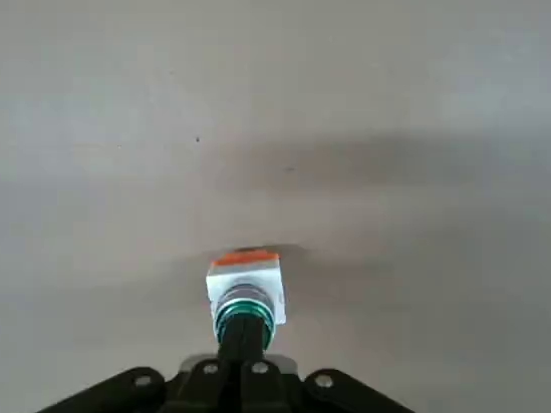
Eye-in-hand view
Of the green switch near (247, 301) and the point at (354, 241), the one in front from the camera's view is the green switch near (247, 301).
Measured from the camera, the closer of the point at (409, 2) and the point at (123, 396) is the point at (123, 396).
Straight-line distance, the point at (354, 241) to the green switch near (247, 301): 0.087 meters.
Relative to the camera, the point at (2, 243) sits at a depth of 0.224 meters.
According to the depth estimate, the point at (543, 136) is 0.222 meters from the camera.
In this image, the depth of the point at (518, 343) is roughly 0.244 meters.
